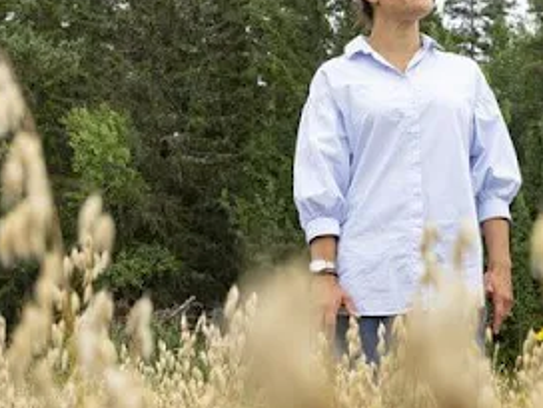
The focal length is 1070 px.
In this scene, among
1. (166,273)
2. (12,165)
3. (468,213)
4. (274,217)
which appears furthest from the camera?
(166,273)

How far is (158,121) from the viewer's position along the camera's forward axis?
2584 cm

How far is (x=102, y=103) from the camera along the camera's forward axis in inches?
917

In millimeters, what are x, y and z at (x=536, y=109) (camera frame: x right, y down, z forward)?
(6016, -2156, 24132)

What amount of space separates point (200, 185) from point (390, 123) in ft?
74.7

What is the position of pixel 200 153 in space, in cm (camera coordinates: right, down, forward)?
(-171, -123, 2577)

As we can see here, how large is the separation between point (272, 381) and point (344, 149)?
8.47ft

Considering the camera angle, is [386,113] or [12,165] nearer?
[12,165]

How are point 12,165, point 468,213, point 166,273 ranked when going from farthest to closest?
point 166,273, point 468,213, point 12,165

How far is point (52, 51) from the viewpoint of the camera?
67.8 feet

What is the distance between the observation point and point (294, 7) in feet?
80.3

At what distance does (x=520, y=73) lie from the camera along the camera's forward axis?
81.8 ft

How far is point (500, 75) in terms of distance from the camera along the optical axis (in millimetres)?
26709

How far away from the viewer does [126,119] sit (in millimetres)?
24135

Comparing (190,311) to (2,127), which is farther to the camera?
(190,311)

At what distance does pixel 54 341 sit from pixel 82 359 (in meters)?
0.27

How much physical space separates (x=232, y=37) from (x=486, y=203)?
2311 cm

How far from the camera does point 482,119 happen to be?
126 inches

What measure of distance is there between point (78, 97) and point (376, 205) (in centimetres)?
2382

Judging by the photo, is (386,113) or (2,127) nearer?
(2,127)

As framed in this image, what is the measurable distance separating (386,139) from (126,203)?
2142 centimetres

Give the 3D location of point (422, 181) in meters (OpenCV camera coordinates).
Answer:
(0.43, -0.07, 3.01)

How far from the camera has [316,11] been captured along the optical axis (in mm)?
23939
